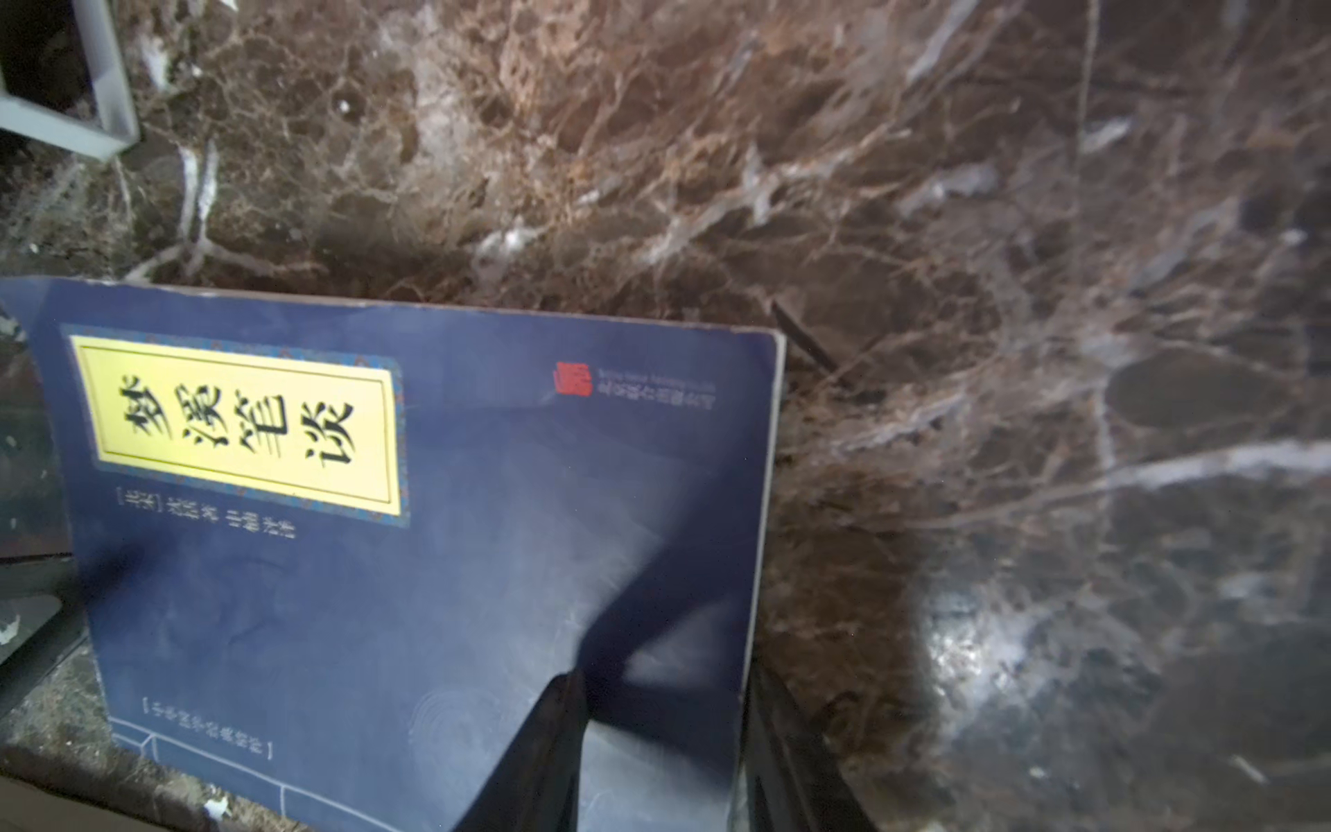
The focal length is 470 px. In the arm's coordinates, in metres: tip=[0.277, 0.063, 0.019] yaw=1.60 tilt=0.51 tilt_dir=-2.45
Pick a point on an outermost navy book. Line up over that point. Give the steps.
Outermost navy book: at (399, 509)
Going straight down, the gripper lands at: (654, 698)
Offset right in the picture ≈ -0.055 m
Offset up in the picture ≈ 0.035 m
Picture right, in the arm's axes = (cos(yaw), sin(yaw)) = (cos(1.60), sin(1.60)) = (-0.029, 1.000)
Picture up, in the arm's axes = (-sin(yaw), cos(yaw)) = (-1.000, -0.029)
Move = offset right × picture right + offset up × picture up = -0.055 × (-0.029, 1.000) + 0.035 × (-1.000, -0.029) = (-0.033, -0.056) m
Goal = tip + move = (0.277, 0.063) + (-0.033, -0.056) = (0.244, 0.007) m
Distance to move = √((-0.033)² + (-0.056)²) = 0.065 m
Lined up before the move (within 0.02 m)? 0.065 ≥ 0.02, so no
